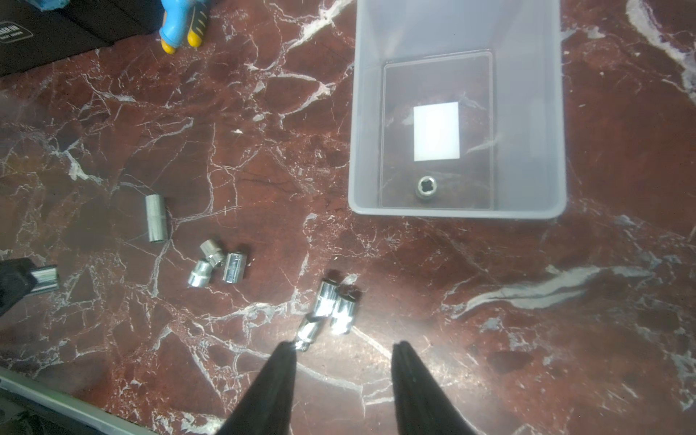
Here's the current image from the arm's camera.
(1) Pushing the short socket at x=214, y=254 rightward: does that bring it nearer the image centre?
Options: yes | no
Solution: yes
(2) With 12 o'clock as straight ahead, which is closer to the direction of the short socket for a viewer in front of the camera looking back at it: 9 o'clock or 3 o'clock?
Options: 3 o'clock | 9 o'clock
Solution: 3 o'clock
